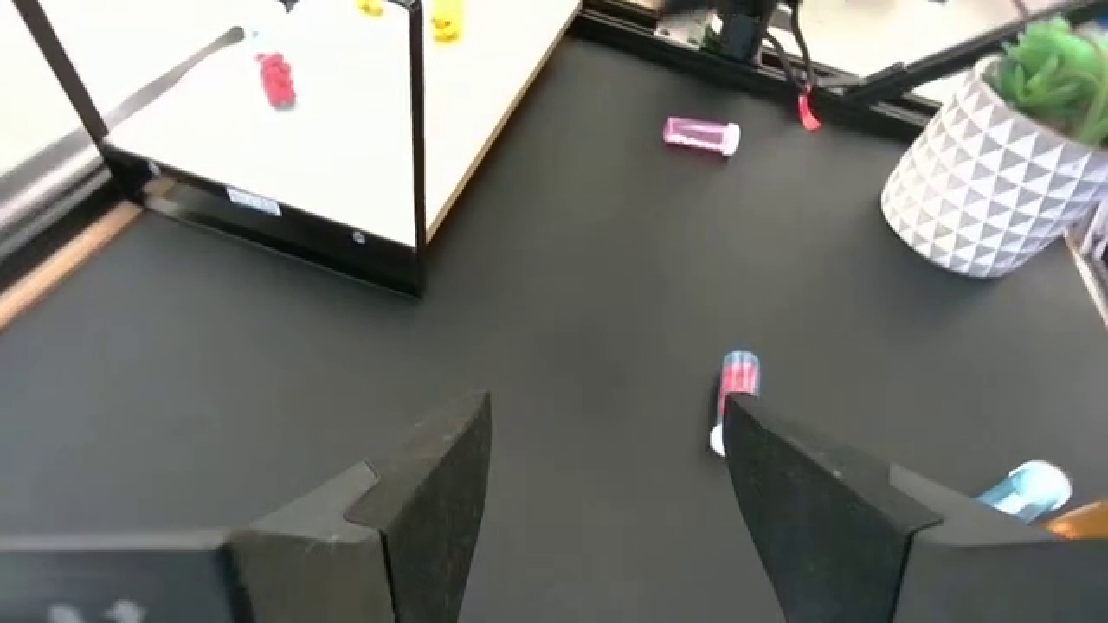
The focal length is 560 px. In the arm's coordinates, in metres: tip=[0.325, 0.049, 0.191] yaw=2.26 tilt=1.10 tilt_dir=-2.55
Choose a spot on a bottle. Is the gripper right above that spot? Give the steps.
Bottle: at (1032, 492)
Spot straight below the gripper: below the image
Offset right in the image ≈ 0.284 m
Offset up in the image ≈ 0.077 m
Image right, in the arm's axes = (cos(yaw), sin(yaw)) = (cos(2.26), sin(2.26)) = (-0.636, 0.772)
Image up, in the arm's axes = (-sin(yaw), cos(yaw)) = (-0.772, -0.636)
Move = offset right × image right + offset up × image up = 0.284 × (-0.636, 0.772) + 0.077 × (-0.772, -0.636) = (-0.240, 0.170) m
Target = tip + move = (0.325, 0.049) + (-0.240, 0.170) = (0.085, 0.219) m
Distance to move = √((-0.240)² + 0.170²) = 0.294 m
Lined up (within 0.02 m)? 0.294 ≥ 0.02, so no
